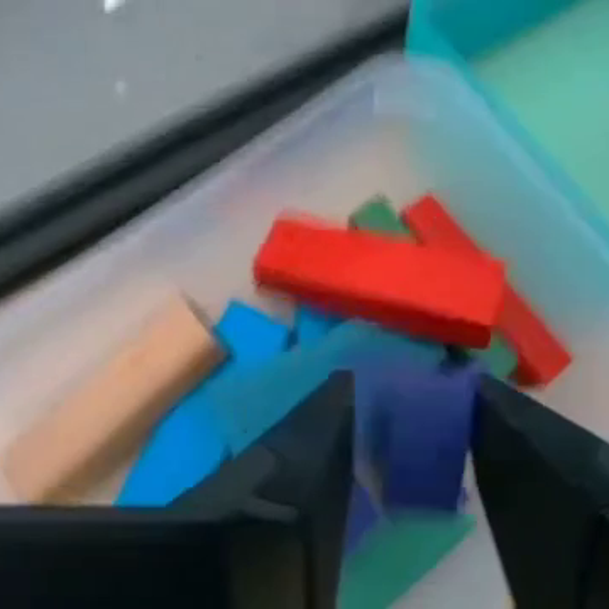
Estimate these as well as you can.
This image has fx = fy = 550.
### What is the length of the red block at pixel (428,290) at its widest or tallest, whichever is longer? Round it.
approximately 8 cm

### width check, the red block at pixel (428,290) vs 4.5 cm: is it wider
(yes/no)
no

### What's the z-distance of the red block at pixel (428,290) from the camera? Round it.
approximately 16 cm

